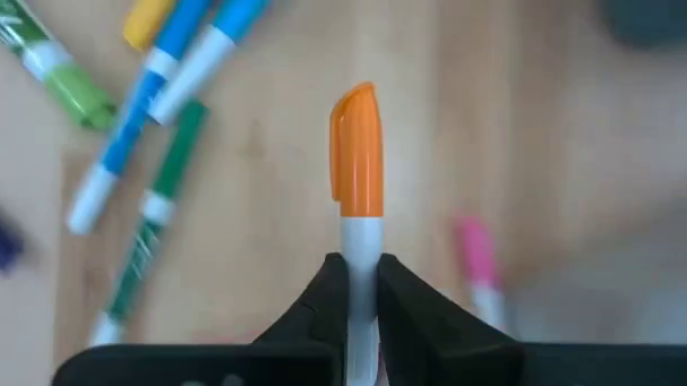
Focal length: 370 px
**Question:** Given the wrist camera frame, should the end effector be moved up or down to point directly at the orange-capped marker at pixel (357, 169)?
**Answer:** up

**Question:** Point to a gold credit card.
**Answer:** gold credit card not visible

